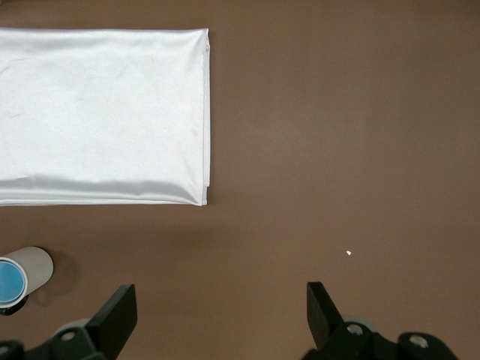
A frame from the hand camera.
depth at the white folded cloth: 23.1 in
